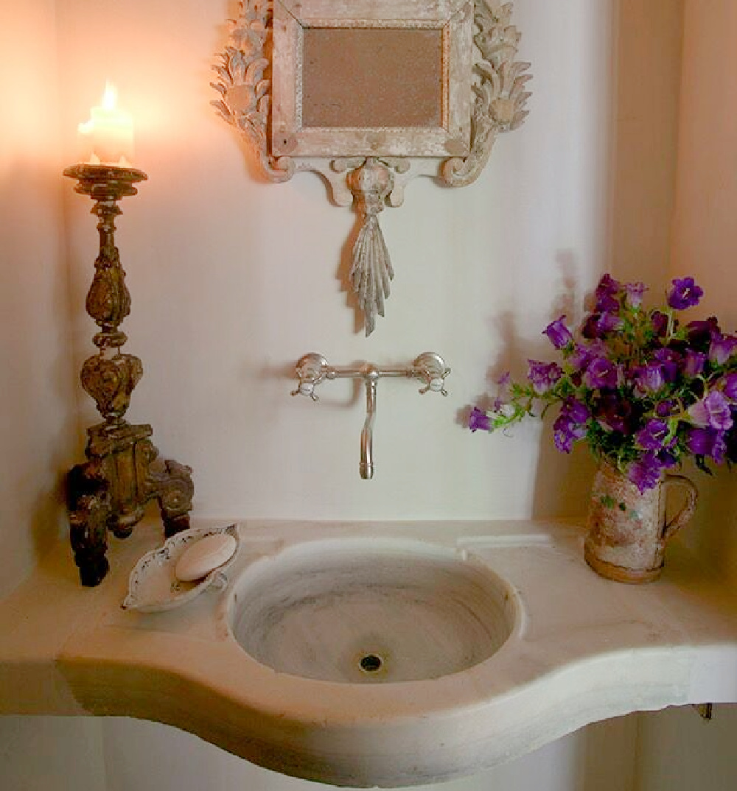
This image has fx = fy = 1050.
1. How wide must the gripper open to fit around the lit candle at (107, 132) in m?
Close to 0.08m.
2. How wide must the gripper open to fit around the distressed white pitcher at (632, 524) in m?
Close to 0.17m.
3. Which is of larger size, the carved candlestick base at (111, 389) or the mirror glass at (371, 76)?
That would be the carved candlestick base.
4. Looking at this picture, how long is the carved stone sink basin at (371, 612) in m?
around 0.44m
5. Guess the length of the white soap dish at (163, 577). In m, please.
It's about 0.20m long.
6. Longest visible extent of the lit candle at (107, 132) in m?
It comes to about 0.12m.
